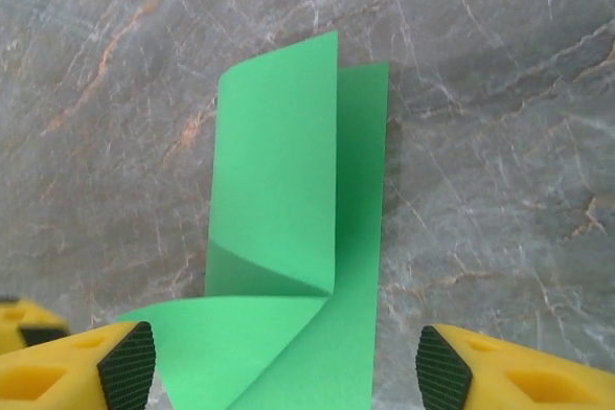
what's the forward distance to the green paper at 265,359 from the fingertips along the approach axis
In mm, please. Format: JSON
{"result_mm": 57}
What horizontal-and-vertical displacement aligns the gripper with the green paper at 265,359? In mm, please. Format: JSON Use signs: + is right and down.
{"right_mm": -9, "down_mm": 71}
